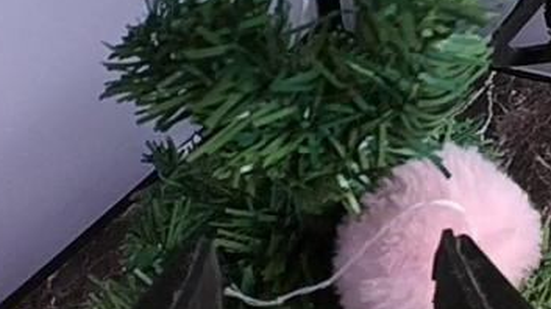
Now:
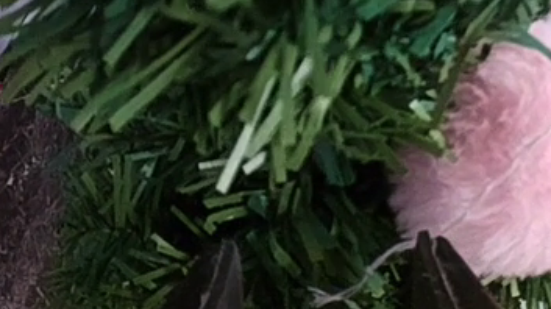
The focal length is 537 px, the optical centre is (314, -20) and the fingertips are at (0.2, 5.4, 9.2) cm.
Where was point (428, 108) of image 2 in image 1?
[355, 186]
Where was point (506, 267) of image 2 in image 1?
out of view
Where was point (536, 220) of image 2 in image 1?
[400, 278]
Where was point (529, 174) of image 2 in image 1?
[397, 238]
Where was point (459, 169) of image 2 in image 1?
[361, 229]
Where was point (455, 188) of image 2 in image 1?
[355, 241]
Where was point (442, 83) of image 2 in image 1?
[367, 171]
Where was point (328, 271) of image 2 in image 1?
[275, 289]
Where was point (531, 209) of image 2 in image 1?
[397, 268]
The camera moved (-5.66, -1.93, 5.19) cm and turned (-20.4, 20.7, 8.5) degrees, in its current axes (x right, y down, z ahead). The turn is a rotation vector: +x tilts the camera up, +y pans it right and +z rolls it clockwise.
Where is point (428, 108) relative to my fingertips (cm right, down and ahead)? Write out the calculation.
Same point in image 1: (355, 186)
Lens distortion: large, but it mostly cancels out here
Without the rotation = (355, 186) rotated by (20.4, -20.7, -8.5) degrees = (175, -6)
Shift in x = 175 - 428 = -253 px
Pixels from centre = 175 - 314 = -139 px
Depth = (focal length · move right - pixels from centre · move ahead) / shift = (537 · (-5.66) - (-139) · 5.19) / (-253) = (-3039.42 - (-721.41)) / (-253) = -2318.01 / (-253) = 9.2 cm
Right of the camera = (x - centre x) · depth / focal length = (428 - 314) · 9.2 / 537 = 2.0 cm
Down from the camera = (y - centre y) · depth / focal length = (108 - (-20)) · 9.2 / 537 = 2.2 cm
From the fingertips = (right, down, depth) - fingertips = (2.0, 2.2, 9.2) - (0.2, 5.4, 9.2) = (1.8, -3.2, 0.0) cm
Between the fingers? no
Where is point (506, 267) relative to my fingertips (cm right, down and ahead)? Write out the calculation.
Same point in image 1: out of view, so can't triangulate
Depth by eye ≈ 9.5 cm
Right of the camera ≈ 3.9 cm
Down from the camera ≈ 5.9 cm
From the fingertips = (right, down, depth) - fingertips = (3.9, 5.9, 9.5) - (0.2, 5.4, 9.2) = (3.7, 0.5, 0.3) cm
Between the fingers? maybe
